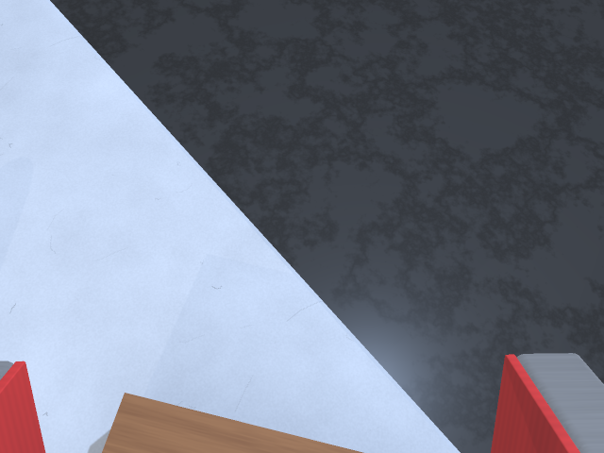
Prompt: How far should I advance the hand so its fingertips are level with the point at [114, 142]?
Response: About 5.6 inches, forward only.

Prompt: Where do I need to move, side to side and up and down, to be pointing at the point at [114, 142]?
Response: I'd say 2.7 inches to the left and 0.8 inches up.

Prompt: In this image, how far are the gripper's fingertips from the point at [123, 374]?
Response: Around 3.9 inches, I'd say.

